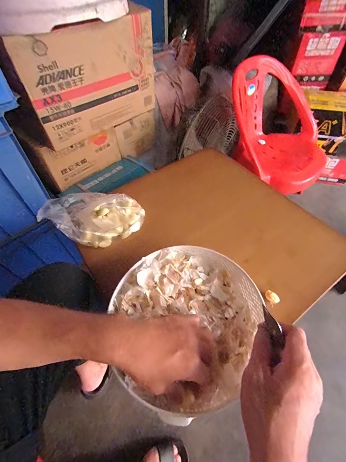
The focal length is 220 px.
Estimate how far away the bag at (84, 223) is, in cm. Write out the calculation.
Edges: (36, 216), (144, 221)
Real span ≈ 22.8 cm
Span in the image = √((144 - 36)² + (221 - 216)²) = 108 px
Depth = focal length × real span / span in the image = 220 × 22.8 / 108 = 46.4 cm
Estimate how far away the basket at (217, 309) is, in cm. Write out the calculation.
Edges: (183, 245), (183, 427)
Real span ≈ 28.7 cm
Span in the image = 427 - 245 = 182 px
Depth = focal length × real span / span in the image = 220 × 28.7 / 182 = 34.7 cm
